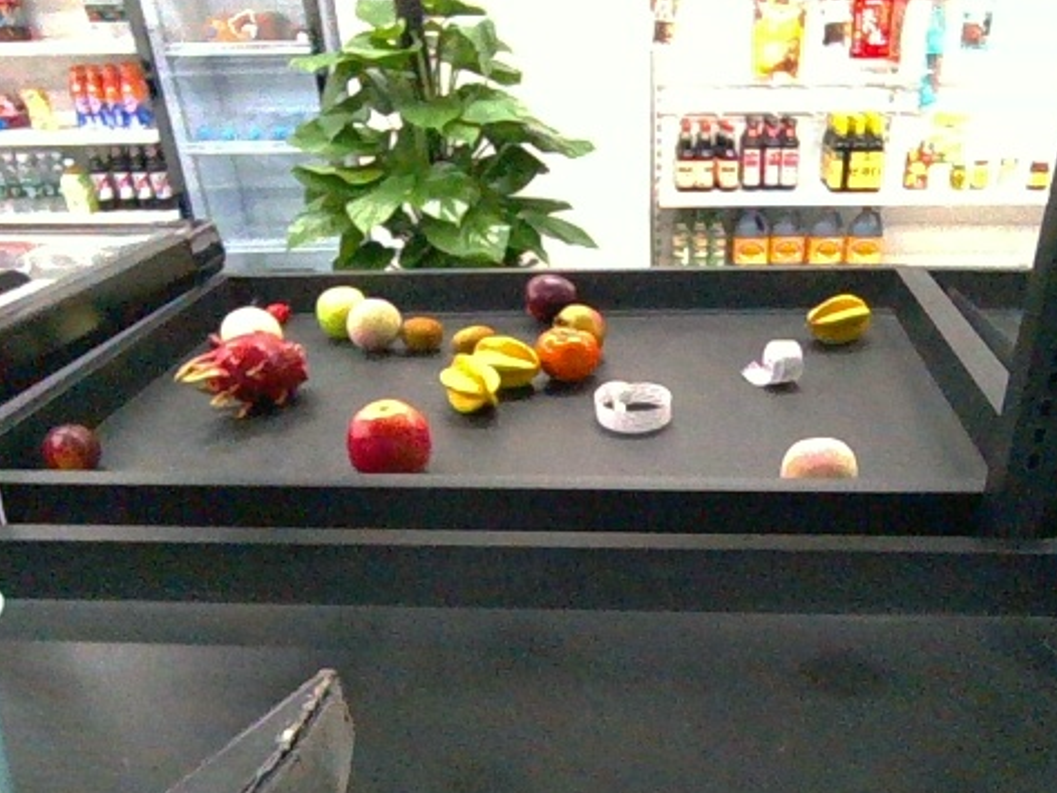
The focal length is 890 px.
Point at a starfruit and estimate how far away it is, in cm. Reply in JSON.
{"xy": [836, 320], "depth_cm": 131.3}
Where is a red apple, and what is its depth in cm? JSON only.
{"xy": [389, 438], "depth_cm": 102.4}
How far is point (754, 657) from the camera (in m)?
0.76
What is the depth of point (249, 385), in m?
1.21
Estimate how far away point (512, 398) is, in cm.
122.4
